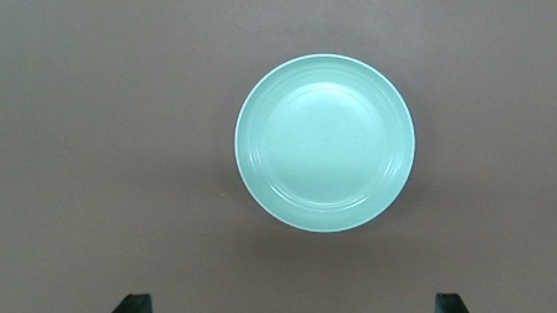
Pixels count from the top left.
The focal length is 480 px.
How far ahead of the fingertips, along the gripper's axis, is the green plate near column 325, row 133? 38.2 centimeters
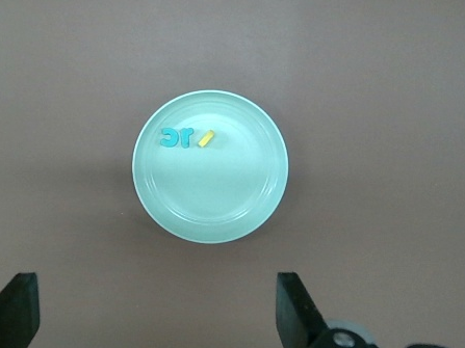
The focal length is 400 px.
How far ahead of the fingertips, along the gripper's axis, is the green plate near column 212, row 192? 36.6 centimeters
